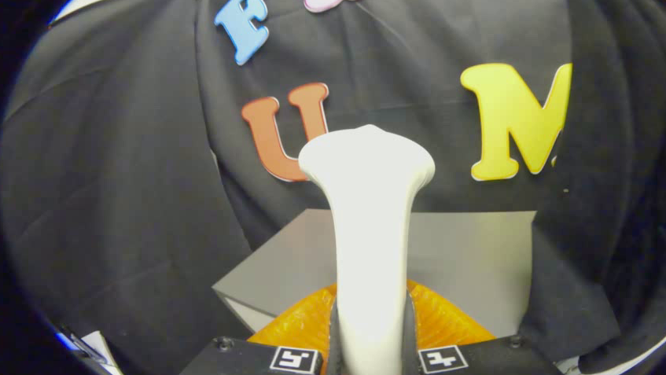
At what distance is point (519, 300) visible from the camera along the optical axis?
18.9 cm

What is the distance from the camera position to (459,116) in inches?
19.52

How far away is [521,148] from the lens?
17.69 inches

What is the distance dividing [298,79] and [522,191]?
0.659 meters

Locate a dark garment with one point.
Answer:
(651, 194)

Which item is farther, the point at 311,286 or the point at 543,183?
the point at 543,183

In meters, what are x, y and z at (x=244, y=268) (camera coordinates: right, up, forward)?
(-0.149, -0.150, 0.378)

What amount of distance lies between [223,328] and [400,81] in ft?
3.265

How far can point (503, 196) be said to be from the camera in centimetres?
51.7

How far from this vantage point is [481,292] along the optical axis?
0.739 ft

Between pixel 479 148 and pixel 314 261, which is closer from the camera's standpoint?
pixel 314 261

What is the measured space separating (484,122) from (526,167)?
0.540ft

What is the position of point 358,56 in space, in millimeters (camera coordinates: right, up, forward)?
(49, 357, 525)

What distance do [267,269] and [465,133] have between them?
511mm

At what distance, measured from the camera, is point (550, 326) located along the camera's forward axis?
12.5 centimetres

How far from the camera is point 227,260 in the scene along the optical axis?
75.6cm

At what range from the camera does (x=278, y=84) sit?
629 mm

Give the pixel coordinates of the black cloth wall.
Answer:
(116, 194)

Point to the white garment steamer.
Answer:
[369,226]
